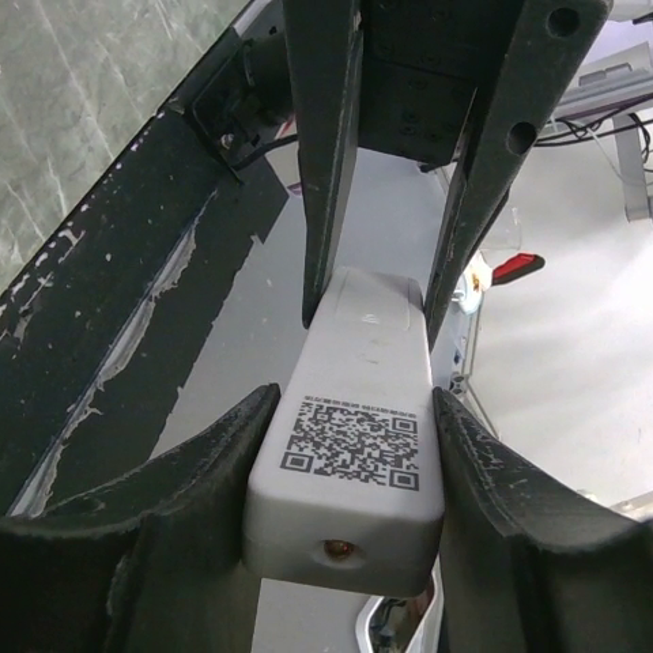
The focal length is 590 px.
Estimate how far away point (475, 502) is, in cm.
7.2
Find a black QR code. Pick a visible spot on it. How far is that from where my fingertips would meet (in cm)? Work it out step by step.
Where the fingertips would meet: at (355, 399), depth ≈ 14.9 cm
Black QR code: at (350, 441), depth ≈ 10.4 cm
Forward = object depth − fingertip depth = 10.4 − 14.9 = -4.5 cm
Right of the fingertips ≈ 0.1 cm
Down from the fingertips ≈ 0.2 cm
Total distance = √(forward² + right² + down²) = √((-4.5)² + 0.1² + 0.2²) = 4.5 cm
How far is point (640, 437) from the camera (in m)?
1.36
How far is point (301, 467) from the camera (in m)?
0.09
